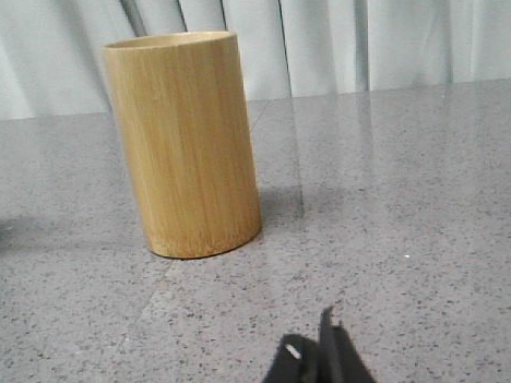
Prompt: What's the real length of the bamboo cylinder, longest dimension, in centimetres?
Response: 14.8

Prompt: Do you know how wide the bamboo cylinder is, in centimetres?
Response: 7.6

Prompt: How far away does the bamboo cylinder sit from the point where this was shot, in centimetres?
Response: 29.9

